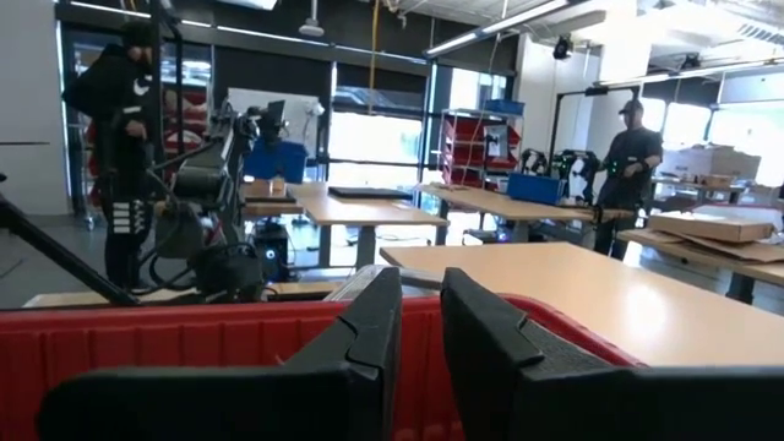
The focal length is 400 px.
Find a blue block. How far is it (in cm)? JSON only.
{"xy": [532, 189], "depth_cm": 325.7}
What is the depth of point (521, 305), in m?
0.410
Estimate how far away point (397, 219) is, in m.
2.158
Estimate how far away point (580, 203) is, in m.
3.240
